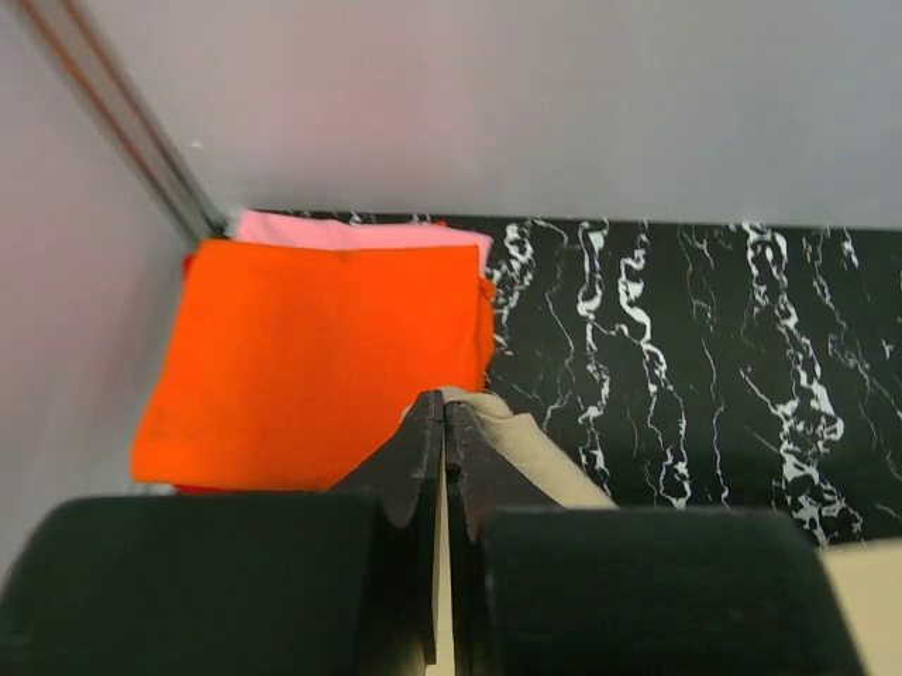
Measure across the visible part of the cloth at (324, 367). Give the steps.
Actual size ≈ 22.2 cm
Edge pixels: (164, 363), (484, 371)
Apparent size = sqrt((484 - 164)^2 + (371 - 363)^2) = 320 px
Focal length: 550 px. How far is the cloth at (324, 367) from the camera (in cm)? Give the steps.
Depth = focal length * actual size / apparent size = 550 * 22.2 / 320 = 38.2 cm
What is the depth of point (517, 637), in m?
0.031
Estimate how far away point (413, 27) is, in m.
0.360
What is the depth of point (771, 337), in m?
0.482
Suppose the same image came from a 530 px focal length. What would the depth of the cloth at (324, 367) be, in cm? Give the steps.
Depth = focal length * actual size / apparent size = 530 * 22.2 / 320 = 36.8 cm
